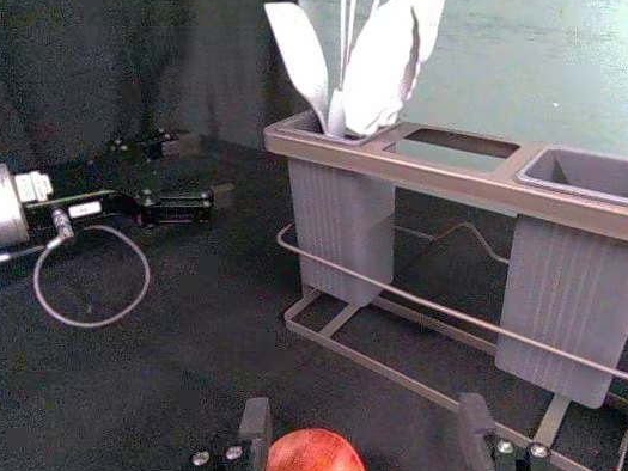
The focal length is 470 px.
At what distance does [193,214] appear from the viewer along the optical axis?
37.4 centimetres

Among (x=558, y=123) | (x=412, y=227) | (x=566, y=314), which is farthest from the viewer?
(x=558, y=123)

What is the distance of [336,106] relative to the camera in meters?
0.29

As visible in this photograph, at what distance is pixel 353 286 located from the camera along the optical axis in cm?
32.0

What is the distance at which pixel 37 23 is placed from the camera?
67.5cm

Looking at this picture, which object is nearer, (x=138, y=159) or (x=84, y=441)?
(x=84, y=441)

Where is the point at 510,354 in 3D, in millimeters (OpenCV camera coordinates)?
(110, 67, 259)

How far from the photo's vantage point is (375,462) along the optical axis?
27.4 centimetres

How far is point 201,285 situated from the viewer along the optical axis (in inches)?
17.06

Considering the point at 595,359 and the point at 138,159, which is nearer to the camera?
the point at 595,359

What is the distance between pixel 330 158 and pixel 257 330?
0.562 feet

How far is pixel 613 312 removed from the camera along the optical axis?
21.0 centimetres

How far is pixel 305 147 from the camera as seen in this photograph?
0.28m

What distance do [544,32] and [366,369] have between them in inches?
23.15

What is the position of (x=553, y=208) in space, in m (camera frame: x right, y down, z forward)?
(0.102, -0.012, 0.197)

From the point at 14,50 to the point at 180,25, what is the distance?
0.26 meters

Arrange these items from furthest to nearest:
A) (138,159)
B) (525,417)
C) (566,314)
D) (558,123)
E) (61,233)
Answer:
(558,123) > (138,159) > (61,233) > (525,417) > (566,314)

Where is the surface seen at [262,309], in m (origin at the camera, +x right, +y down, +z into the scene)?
(-0.043, 0.062, 0.399)

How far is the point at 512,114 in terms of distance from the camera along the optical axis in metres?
0.74

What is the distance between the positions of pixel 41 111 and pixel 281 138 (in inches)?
23.32

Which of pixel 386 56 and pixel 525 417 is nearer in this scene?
pixel 386 56

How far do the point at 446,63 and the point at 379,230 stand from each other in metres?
0.57
